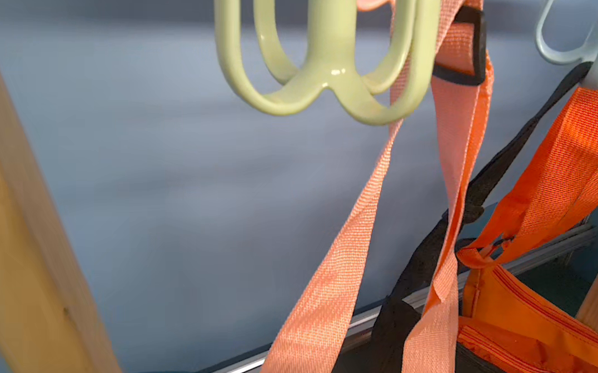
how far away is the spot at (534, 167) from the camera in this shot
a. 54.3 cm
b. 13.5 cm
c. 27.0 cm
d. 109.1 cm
c
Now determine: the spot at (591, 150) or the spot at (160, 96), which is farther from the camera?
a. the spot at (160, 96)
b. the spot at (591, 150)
a
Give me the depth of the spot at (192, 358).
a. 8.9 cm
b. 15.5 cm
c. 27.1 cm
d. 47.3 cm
d
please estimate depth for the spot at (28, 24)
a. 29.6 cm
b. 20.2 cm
a
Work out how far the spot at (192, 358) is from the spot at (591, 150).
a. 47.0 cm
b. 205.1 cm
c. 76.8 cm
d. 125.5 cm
a
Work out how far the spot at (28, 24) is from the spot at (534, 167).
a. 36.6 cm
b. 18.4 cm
a
